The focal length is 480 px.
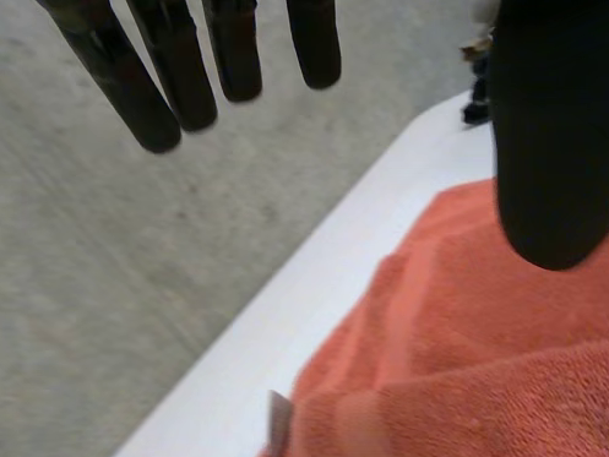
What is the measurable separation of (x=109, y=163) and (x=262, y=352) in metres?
0.298

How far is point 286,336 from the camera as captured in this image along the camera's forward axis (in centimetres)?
49.0

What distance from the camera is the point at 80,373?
525mm

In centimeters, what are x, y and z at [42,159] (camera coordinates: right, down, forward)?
(-29.3, -7.7, 53.7)

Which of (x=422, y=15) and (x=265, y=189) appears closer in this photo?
(x=265, y=189)

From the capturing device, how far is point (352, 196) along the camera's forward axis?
2.583ft

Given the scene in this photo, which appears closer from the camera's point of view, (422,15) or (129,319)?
(129,319)

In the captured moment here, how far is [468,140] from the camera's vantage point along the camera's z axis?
655mm

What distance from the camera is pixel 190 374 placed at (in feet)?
1.865

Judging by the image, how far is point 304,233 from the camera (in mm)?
757

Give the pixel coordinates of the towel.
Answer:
(507, 397)

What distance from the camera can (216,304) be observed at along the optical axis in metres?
0.645

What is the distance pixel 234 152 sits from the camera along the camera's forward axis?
2.303 ft

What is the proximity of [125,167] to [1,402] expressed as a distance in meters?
0.285

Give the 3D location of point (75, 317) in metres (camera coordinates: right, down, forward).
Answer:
(-0.252, 0.098, 0.532)

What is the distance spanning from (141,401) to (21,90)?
377 millimetres

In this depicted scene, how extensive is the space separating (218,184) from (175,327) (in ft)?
0.666
